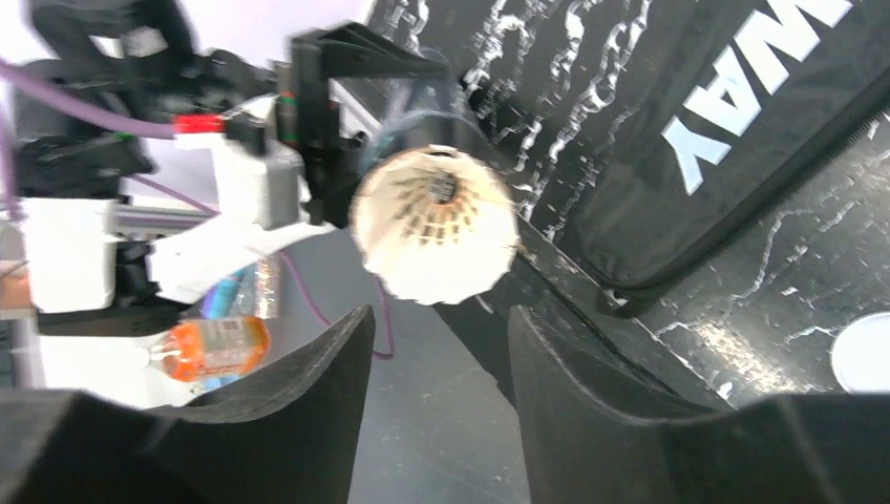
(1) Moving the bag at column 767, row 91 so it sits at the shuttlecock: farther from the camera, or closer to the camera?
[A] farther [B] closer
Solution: B
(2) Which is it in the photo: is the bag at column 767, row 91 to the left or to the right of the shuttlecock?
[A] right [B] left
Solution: A
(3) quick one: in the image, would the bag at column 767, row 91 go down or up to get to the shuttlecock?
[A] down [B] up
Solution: A
